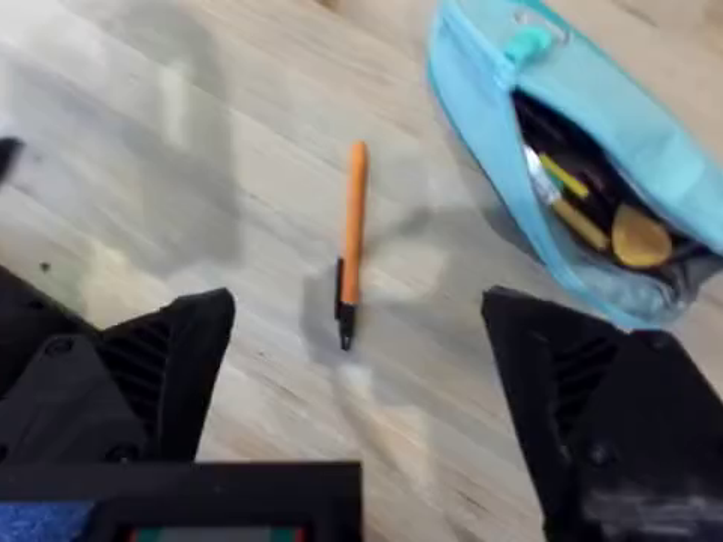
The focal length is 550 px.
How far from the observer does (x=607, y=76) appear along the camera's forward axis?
0.980 ft

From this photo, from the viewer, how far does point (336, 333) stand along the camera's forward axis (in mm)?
395

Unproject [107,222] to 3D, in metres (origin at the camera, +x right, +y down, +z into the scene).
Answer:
(-0.192, -0.037, 0.412)

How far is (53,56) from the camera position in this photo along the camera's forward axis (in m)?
0.409

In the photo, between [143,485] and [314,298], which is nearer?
[143,485]

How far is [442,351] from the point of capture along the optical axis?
0.386 m

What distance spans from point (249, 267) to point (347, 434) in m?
0.140

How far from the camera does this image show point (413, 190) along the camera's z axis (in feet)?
1.246

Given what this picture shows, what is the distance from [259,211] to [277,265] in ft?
0.135

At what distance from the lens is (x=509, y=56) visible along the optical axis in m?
0.270

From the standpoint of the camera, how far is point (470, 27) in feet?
0.921

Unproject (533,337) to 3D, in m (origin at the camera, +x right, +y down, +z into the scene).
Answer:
(0.047, 0.018, 0.153)

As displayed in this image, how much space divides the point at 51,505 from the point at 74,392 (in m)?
0.036

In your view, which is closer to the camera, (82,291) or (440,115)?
(440,115)

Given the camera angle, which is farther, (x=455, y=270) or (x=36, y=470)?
(x=455, y=270)

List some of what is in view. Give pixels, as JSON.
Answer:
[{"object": "light-blue bag", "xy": [597, 151]}]

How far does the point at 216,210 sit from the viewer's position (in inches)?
15.76

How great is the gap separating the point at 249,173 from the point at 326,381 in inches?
6.30
